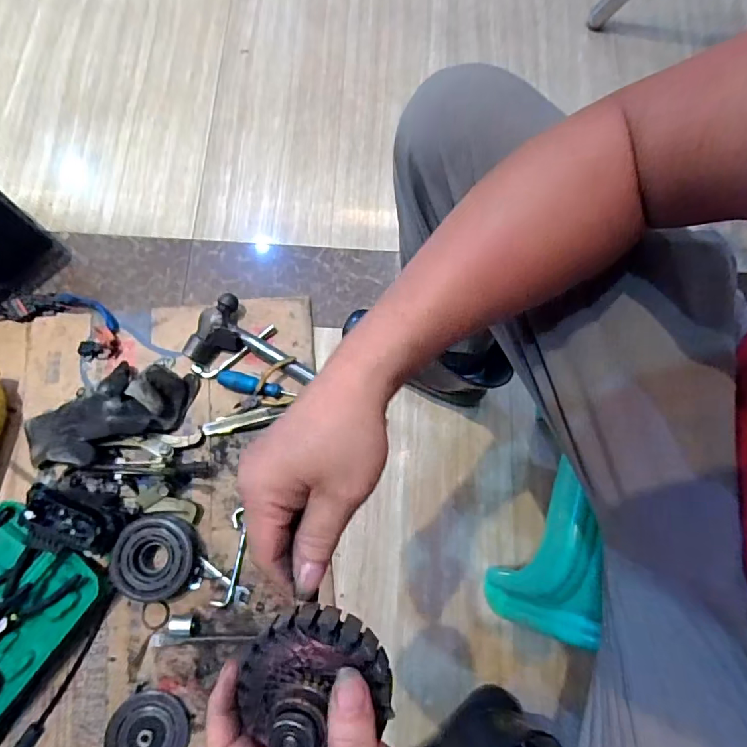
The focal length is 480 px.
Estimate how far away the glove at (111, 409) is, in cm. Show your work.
Edge pixels: (28, 449), (197, 380)
Physical size: about 27.5 cm
Size in pixels = sqrt((197 - 28)^2 + (449 - 380)^2) = 183 px
Depth = focal length * physical size / size in pixels = 480 * 27.5 / 183 = 72.1 cm
